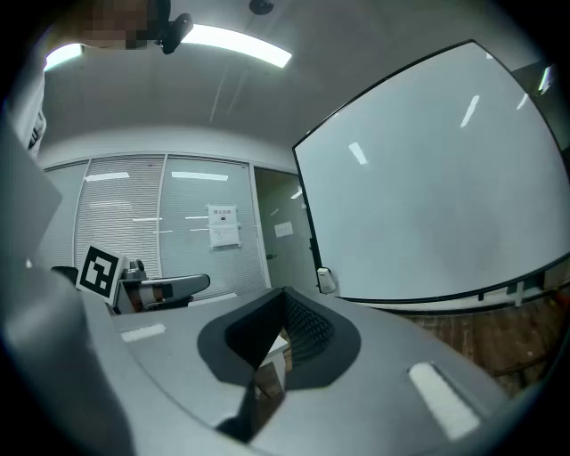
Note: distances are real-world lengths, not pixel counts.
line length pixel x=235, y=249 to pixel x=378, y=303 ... 1.35m
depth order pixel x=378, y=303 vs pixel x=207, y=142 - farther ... pixel x=207, y=142
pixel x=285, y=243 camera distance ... 1.85m
